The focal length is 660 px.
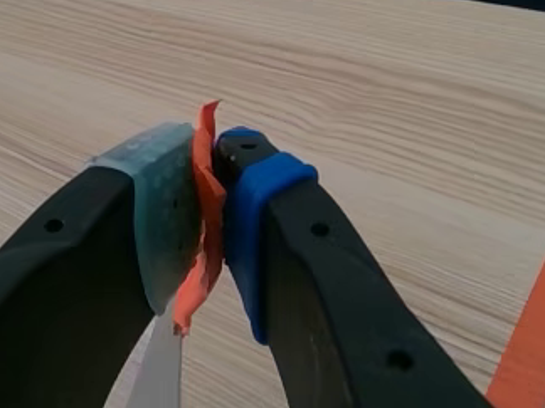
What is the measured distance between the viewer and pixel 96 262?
9.3cm

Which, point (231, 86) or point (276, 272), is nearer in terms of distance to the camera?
point (276, 272)

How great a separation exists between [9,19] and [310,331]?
0.52 meters

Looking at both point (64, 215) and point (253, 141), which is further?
point (253, 141)

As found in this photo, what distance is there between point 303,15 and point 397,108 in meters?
0.12

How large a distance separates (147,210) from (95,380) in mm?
27

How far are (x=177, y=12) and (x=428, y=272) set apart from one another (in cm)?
28.7

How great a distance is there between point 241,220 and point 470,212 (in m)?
0.22

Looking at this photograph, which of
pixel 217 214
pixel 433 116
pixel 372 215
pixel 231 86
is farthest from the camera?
pixel 231 86

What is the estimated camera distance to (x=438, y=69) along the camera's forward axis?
37.3cm

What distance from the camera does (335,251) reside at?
3.36 inches

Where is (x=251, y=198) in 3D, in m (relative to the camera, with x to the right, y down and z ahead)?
(-0.003, -0.001, 0.103)

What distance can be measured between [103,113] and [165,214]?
321 mm

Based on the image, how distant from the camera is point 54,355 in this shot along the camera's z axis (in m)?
0.08

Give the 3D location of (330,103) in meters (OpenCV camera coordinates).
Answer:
(0.033, -0.058, 0.375)

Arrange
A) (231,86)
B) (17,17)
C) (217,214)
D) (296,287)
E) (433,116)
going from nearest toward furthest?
1. (296,287)
2. (217,214)
3. (433,116)
4. (231,86)
5. (17,17)

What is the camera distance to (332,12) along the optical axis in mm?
432

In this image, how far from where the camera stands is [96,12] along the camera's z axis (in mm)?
501

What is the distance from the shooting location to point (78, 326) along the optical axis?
9.0cm

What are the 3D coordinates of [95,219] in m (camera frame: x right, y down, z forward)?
(-0.025, 0.002, 0.092)

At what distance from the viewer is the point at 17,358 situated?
0.08 m

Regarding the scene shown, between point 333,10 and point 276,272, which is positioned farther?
point 333,10

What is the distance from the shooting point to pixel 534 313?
269 mm
